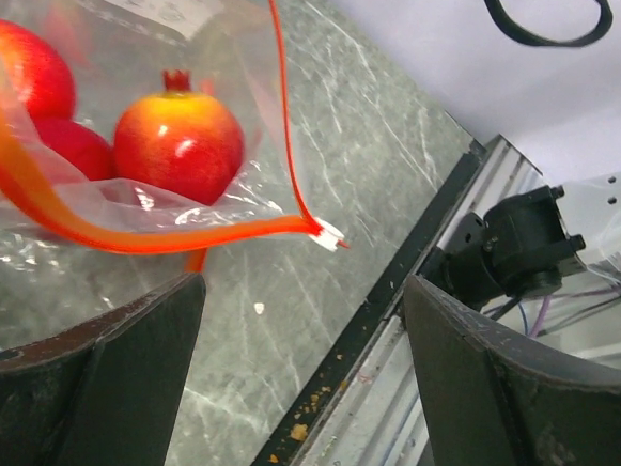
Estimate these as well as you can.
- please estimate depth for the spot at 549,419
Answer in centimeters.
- 6.2 centimeters
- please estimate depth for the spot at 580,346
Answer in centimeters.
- 78.0 centimeters
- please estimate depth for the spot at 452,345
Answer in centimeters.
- 10.2 centimeters
